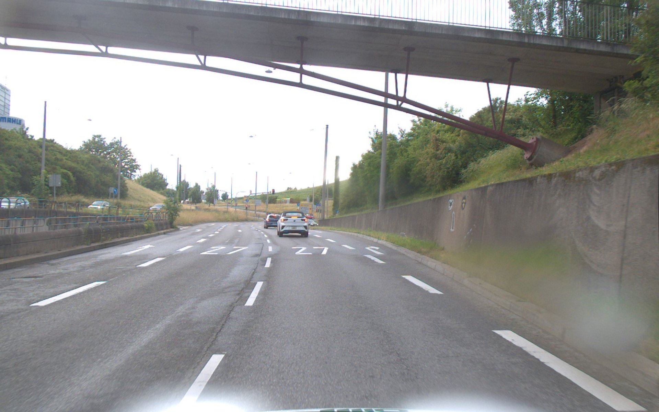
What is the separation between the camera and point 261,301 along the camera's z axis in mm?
9155

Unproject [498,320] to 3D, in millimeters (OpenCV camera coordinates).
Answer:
(2312, 1583, 7847)

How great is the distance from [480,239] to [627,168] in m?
7.57

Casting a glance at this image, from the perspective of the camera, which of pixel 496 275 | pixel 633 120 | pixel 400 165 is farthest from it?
pixel 400 165

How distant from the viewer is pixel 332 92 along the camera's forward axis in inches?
773

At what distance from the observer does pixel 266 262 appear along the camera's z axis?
16.2 metres

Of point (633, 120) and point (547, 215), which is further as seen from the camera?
point (633, 120)

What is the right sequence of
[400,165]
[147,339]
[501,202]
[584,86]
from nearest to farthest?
[147,339] → [501,202] → [584,86] → [400,165]

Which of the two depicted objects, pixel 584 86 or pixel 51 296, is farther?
pixel 584 86

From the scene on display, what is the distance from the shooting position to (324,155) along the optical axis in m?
67.9

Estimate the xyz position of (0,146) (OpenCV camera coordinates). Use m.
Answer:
(-37.58, -5.99, 62.20)

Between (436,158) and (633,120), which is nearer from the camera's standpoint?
(633,120)

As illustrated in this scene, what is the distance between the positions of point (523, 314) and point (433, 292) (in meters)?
2.52

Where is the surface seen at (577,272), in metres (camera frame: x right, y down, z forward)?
(4.28, 1.18, 9.78)

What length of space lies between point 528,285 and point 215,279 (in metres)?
6.44

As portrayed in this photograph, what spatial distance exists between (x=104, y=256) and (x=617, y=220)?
14.8 m

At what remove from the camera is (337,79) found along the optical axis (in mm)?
18043

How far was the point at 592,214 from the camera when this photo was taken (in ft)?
31.1

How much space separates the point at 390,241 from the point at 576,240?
1475cm

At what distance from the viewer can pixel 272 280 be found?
39.4 ft

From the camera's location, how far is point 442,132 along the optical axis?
92.8ft

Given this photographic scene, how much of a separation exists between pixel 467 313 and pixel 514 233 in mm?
5544

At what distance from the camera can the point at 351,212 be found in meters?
51.1
